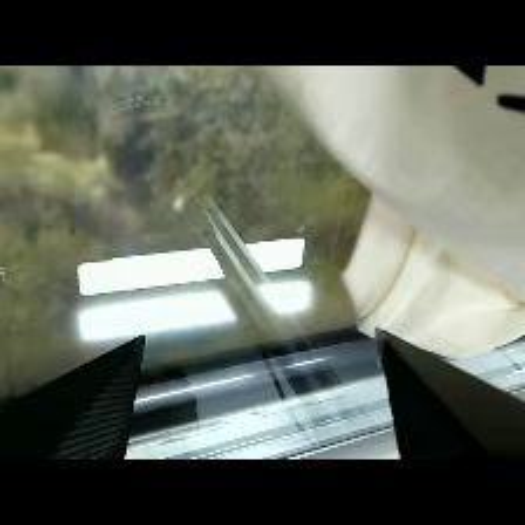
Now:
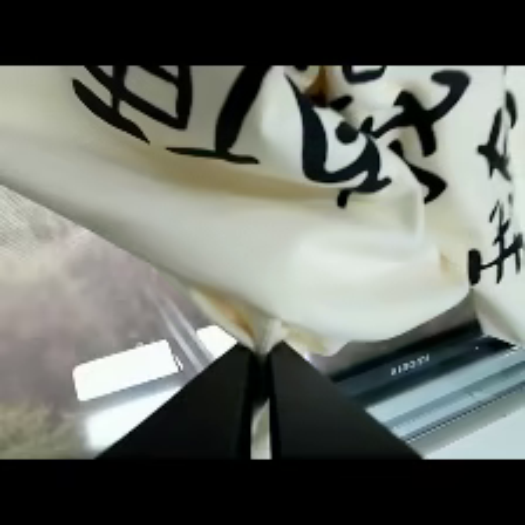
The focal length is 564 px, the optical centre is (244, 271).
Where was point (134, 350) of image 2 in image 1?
[285, 243]
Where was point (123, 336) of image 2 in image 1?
[277, 223]
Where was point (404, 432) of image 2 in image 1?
[508, 387]
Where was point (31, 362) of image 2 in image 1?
[175, 234]
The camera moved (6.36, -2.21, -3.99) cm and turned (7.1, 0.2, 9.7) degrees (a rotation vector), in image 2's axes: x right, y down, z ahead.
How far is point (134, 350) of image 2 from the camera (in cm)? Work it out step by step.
Same point in image 1: (285, 243)
Lens distortion: small
Corrected for the turn = (285, 243) rotated by (-7.1, -0.2, -9.7) degrees = (284, 306)
Shift in x = 284 - 134 = 150 px
Pixels from centre = 284 - 244 = 40 px
Depth = (focal length * move right - pixels from centre * move ahead) / shift = (564 * 6.36 - 40 * (-3.99)) / 150 = (3587.04 - (-159.6)) / 150 = 3746.64 / 150 = 25.0 cm
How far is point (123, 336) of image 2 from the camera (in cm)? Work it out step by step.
Same point in image 1: (277, 223)
Lens distortion: small
Corrected for the turn = (277, 223) rotated by (-7.1, -0.2, -9.7) degrees = (272, 288)
Shift in x = 272 - 123 = 149 px
Pixels from centre = 272 - 244 = 28 px
Depth = (focal length * move right - pixels from centre * move ahead) / shift = (564 * 6.36 - 28 * (-3.99)) / 149 = (3587.04 - (-111.72)) / 149 = 3698.76 / 149 = 24.8 cm
